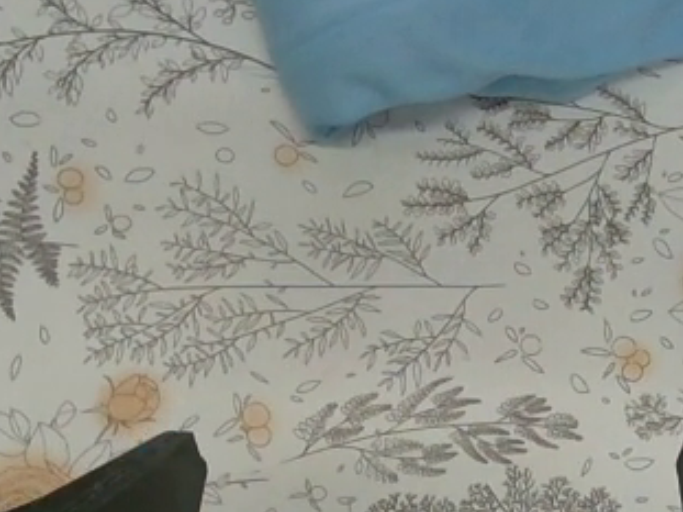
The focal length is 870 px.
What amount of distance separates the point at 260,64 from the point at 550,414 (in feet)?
0.56

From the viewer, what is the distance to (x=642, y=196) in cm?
32.9

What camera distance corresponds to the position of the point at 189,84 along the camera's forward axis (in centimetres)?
33.6

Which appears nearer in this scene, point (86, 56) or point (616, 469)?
point (616, 469)

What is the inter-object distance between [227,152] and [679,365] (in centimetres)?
19.1

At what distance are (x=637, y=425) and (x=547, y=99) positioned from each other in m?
0.13

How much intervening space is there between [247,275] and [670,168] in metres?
0.17

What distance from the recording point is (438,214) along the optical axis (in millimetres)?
329

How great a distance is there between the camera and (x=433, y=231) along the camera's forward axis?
32.8 centimetres

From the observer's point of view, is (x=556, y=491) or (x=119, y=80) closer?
(x=556, y=491)

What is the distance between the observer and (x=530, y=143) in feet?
1.09

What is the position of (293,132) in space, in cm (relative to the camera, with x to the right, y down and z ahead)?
(-1.7, -4.5, 33.3)

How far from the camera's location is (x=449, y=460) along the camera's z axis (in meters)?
0.32

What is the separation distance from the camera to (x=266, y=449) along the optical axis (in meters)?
0.32

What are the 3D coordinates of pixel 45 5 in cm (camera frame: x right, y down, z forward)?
(-10.7, -9.1, 34.0)

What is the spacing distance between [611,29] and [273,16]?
0.12 m

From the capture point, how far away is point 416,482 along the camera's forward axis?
0.32 m

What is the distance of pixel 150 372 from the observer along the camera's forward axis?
32.3 cm

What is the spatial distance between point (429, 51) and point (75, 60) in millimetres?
133

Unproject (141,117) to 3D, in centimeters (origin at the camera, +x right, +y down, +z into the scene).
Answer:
(-7.2, -5.0, 33.4)
